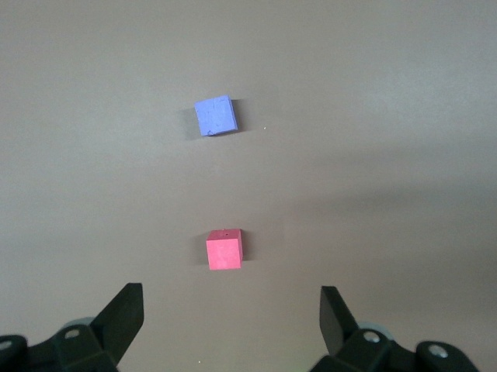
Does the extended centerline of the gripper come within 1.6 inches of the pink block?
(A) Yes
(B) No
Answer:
B
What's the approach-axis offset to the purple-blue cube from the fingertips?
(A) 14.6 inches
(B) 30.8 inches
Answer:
A
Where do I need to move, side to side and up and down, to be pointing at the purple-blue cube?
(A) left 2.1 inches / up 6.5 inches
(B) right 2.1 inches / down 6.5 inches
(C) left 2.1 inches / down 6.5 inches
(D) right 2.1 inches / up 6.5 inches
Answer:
A
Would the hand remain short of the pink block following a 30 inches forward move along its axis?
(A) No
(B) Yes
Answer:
A
